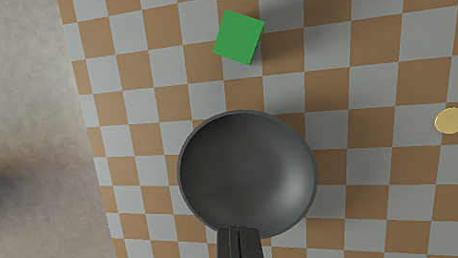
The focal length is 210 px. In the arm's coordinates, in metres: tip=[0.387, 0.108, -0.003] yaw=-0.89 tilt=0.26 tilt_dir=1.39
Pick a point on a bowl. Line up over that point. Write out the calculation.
Bowl: at (247, 173)
Going straight down, the gripper lands at: (245, 176)
Gap right in the picture ≈ 0.003 m
Gap up in the picture ≈ 0.003 m
Picture right, in the arm's axes = (cos(yaw), sin(yaw)) = (cos(-0.89), sin(-0.89)) = (0.629, -0.777)
Picture up, in the arm's axes = (-sin(yaw), cos(yaw)) = (0.777, 0.629)
Move = gap right × picture right + gap up × picture up = 0.003 × (0.629, -0.777) + 0.003 × (0.777, 0.629) = (0.004, 0.000) m
Target = tip + move = (0.387, 0.108) + (0.004, 0.000) = (0.391, 0.108) m
Length of the move = √(0.004² + 0.000²) = 0.004 m
Lined up already (within 0.02 m)? 0.004 < 0.02, so yes
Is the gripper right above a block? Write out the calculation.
Block: at (239, 37)
Going straight down, the gripper lands at: (245, 176)
Gap right in the picture ≈ -0.005 m
Gap up in the picture ≈ 0.127 m
Picture right, in the arm's axes = (cos(yaw), sin(yaw)) = (cos(-0.89), sin(-0.89)) = (0.629, -0.777)
Picture up, in the arm's axes = (-sin(yaw), cos(yaw)) = (0.777, 0.629)
Move = gap right × picture right + gap up × picture up = -0.005 × (0.629, -0.777) + 0.127 × (0.777, 0.629) = (0.096, 0.084) m
Target = tip + move = (0.387, 0.108) + (0.096, 0.084) = (0.483, 0.192) m
Length of the move = √(0.096² + 0.084²) = 0.128 m
Lined up (within 0.02 m)? 0.128 ≥ 0.02, so no
